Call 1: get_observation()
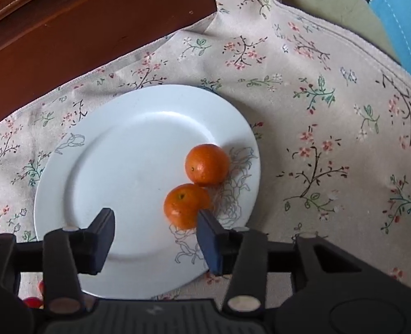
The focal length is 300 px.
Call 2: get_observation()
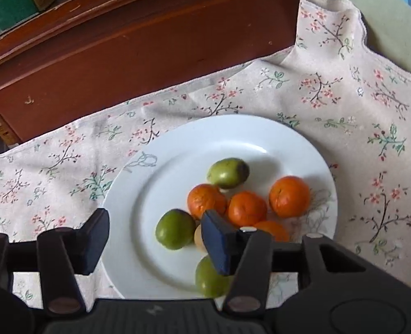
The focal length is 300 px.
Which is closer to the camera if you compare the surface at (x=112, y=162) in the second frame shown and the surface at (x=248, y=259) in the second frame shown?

surface at (x=248, y=259) in the second frame shown

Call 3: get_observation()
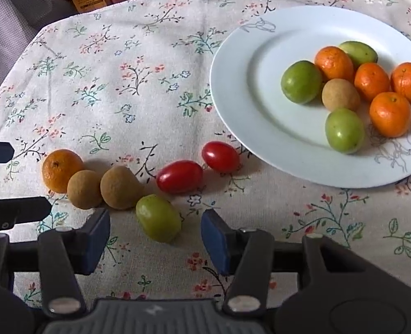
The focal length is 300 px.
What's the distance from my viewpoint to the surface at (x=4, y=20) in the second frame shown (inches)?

9.8

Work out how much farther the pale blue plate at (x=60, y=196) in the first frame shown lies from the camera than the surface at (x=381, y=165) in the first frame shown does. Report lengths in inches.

2.2

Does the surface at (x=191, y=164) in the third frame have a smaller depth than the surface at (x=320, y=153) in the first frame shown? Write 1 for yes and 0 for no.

1

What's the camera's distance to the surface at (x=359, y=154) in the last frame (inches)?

7.3

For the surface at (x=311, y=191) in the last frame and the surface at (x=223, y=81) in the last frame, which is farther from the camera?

surface at (x=223, y=81) in the last frame

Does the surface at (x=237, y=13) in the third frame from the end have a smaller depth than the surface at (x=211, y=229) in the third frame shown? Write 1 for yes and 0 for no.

0

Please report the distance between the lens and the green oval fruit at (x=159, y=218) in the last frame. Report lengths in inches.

6.8

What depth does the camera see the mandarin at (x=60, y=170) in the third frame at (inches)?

8.0

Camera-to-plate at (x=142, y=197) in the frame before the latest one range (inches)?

11.1

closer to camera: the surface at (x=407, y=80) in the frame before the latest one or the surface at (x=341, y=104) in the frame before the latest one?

surface at (x=407, y=80) in the frame before the latest one

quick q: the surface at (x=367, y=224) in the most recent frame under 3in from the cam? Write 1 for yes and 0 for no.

0

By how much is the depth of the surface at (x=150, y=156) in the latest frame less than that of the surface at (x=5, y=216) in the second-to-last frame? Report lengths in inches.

3.7

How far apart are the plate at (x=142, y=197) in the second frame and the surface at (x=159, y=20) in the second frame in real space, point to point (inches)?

7.4

